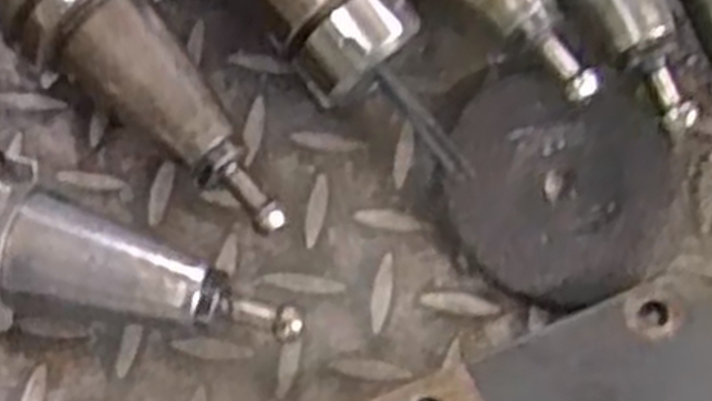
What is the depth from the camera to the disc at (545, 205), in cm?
44.1
